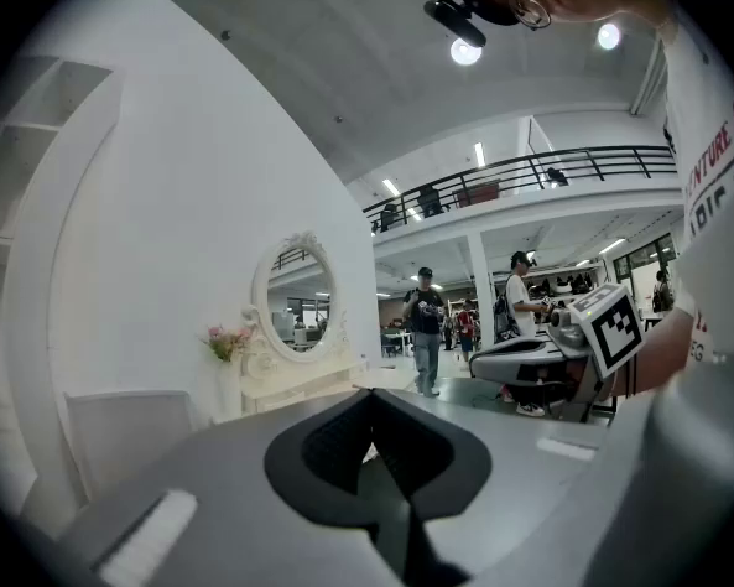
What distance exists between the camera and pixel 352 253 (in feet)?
4.72

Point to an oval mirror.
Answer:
(291, 301)

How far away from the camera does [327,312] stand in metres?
1.16

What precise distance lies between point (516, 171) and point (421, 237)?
8.049 feet

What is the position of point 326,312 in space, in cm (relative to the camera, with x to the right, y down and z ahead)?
(-25.8, 12.0, 115.9)

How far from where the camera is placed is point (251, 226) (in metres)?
0.78

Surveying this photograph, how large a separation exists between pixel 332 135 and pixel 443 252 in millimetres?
3570

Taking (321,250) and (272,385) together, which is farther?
(321,250)

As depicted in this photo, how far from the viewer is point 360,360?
43.94 inches

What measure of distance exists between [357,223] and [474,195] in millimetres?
2935

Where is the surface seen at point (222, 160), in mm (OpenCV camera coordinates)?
(-680, -628, 644)

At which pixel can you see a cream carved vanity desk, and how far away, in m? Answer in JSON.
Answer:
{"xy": [296, 379], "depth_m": 0.749}

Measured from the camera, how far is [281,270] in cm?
91.5

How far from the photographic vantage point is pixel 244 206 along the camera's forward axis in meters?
0.75

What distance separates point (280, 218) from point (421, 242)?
3.02 metres

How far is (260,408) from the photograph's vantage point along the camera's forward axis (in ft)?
1.78

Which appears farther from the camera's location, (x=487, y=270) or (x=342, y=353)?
(x=487, y=270)

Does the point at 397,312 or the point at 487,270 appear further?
the point at 397,312

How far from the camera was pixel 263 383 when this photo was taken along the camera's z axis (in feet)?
2.26
